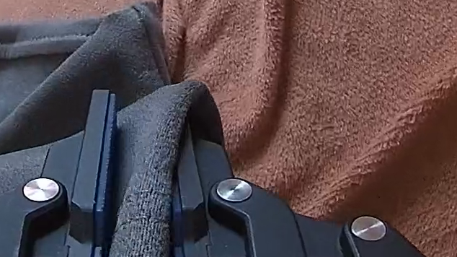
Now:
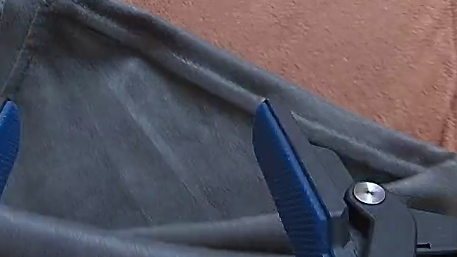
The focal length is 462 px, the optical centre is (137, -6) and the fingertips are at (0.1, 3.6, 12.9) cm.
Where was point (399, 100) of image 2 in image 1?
out of view
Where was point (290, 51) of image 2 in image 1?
[35, 1]
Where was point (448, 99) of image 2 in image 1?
out of view
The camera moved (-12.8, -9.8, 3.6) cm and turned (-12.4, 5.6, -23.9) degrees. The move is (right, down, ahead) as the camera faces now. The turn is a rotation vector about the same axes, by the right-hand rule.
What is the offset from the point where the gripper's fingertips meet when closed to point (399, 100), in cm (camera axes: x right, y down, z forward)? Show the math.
Same point in image 1: out of view, so can't triangulate
Depth ~ 17.3 cm
Right of the camera ~ 11.3 cm
Down from the camera ~ 4.6 cm
Offset = (right, down, depth) - fingertips = (11.3, 4.6, 17.3) - (0.1, 3.6, 12.9) = (11.2, 1.0, 4.4) cm
Between the fingers? no
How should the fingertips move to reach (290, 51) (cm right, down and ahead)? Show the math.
Same point in image 1: (35, 1)
Lens distortion: small
Corrected for the turn = (35, 1) rotated by (12.4, -5.6, 23.9) degrees = (11, -153)
Shift in x = 11 - 290 = -279 px
Pixels from centre = 11 - 137 = -126 px
Depth = (focal length * move right - pixels from centre * move ahead) / shift = (462 * (-12.8) - (-126) * 3.6) / (-279) = (-5913.6 - (-453.6)) / (-279) = -5460 / (-279) = 19.6 cm
Right of the camera ~ 6.8 cm
Down from the camera ~ 2.5 cm
Offset = (right, down, depth) - fingertips = (6.8, 2.5, 19.6) - (0.1, 3.6, 12.9) = (6.7, -1.1, 6.7) cm
Between the fingers? no
